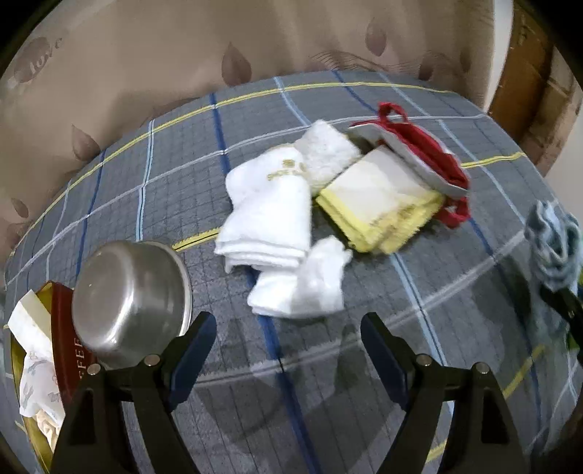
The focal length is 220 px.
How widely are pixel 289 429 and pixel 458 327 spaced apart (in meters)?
0.136

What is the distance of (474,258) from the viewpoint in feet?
0.471

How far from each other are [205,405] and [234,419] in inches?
0.86

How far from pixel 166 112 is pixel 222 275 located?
303 millimetres

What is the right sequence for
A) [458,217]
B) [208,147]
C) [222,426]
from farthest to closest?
[208,147] → [458,217] → [222,426]

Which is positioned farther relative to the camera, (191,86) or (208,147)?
(191,86)

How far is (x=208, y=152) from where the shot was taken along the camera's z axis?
227mm

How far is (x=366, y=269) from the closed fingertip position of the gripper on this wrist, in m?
0.064

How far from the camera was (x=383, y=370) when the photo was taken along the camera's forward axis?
0.079m

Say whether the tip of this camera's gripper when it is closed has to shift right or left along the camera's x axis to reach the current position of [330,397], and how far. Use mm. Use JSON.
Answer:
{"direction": "right", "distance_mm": 26}

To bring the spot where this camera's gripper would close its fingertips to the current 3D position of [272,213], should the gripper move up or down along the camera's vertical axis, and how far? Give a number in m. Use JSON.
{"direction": "up", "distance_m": 0.057}

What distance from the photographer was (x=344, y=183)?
152 mm

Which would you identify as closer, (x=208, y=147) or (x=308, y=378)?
(x=308, y=378)

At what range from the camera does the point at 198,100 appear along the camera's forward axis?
0.876 feet

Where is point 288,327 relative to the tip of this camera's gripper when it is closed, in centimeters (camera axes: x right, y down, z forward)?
(0.1, 1.4, 0.7)

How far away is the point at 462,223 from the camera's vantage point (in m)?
0.160

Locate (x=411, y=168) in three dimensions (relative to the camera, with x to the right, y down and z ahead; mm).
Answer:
(84, -56, 128)

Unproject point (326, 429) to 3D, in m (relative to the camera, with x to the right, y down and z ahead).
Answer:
(0.024, 0.108, 0.103)

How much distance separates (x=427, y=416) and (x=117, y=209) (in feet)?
1.016

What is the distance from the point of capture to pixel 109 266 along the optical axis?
0.405 ft

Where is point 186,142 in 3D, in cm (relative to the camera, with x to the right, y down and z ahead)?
(-13.0, -14.0, 24.2)

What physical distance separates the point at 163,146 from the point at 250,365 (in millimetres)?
283

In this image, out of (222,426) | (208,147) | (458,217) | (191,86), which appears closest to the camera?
(222,426)

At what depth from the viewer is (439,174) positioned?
0.345 feet

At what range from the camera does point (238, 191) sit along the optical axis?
0.488ft

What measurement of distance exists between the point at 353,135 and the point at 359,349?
0.152 m

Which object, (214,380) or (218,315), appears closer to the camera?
(214,380)
